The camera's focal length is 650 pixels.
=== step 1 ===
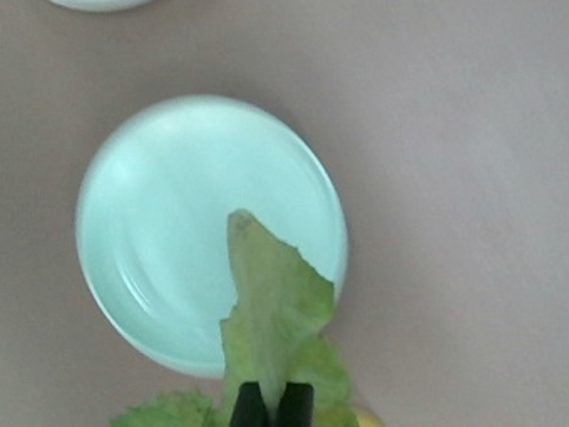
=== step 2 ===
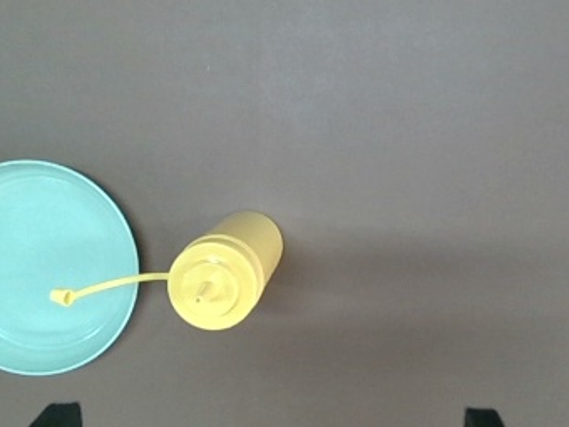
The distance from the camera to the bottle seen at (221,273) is 0.435 metres.
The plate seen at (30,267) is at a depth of 0.620 metres.
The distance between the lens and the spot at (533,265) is 0.585 metres.
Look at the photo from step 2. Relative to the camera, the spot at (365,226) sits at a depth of 0.594 metres.
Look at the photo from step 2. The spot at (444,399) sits 0.608 metres from the camera.
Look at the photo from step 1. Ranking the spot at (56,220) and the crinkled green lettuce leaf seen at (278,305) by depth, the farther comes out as the spot at (56,220).
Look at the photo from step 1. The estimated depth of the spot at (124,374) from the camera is 0.526 metres.
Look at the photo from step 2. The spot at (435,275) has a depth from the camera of 0.594 metres.
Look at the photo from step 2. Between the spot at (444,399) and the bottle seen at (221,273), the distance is 0.292 metres.
